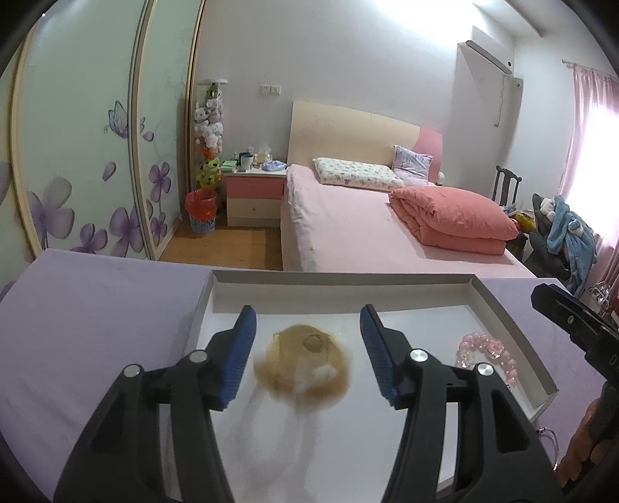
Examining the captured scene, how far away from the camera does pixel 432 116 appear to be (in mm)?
1791

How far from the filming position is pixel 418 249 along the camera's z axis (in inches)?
40.34

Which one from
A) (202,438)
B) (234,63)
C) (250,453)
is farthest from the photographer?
(234,63)

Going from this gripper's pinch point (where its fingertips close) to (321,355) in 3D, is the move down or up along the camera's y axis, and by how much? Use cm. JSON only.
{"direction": "down", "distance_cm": 3.4}

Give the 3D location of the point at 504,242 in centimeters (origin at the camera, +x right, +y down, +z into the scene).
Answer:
(116.3, -6.2, 105.0)

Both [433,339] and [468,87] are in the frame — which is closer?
[433,339]

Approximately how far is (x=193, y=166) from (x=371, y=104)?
1.617 m

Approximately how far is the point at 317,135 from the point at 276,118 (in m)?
0.369

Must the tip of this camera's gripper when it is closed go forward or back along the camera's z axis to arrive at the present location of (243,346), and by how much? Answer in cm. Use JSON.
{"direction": "back", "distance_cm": 3.6}

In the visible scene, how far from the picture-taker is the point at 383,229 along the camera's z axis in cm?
113.5

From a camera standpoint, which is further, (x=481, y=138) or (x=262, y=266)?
(x=481, y=138)

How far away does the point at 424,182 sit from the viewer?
1.857 metres

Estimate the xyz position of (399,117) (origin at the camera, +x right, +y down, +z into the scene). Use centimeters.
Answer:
(82.3, -122.8, 179.0)

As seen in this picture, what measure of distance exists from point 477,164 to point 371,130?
1.427 m

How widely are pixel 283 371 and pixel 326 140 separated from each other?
195.8 centimetres

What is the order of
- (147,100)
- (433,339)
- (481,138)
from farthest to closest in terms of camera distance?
(481,138) > (147,100) > (433,339)

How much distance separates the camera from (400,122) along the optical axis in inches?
69.99

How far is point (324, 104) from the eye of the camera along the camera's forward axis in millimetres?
1670

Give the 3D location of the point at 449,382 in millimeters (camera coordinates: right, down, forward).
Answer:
(49, 45, 62)

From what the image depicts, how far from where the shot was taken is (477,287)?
10.03 inches

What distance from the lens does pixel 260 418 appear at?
132mm

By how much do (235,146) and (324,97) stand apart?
2.811 feet

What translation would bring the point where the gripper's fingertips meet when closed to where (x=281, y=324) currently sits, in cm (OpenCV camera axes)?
(-2.4, 3.1, 7.9)

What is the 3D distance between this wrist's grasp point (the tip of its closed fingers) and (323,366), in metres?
0.046

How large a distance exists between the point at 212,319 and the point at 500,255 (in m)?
1.553

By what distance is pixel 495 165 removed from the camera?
208.6 centimetres

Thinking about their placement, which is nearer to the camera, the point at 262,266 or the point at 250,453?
the point at 250,453
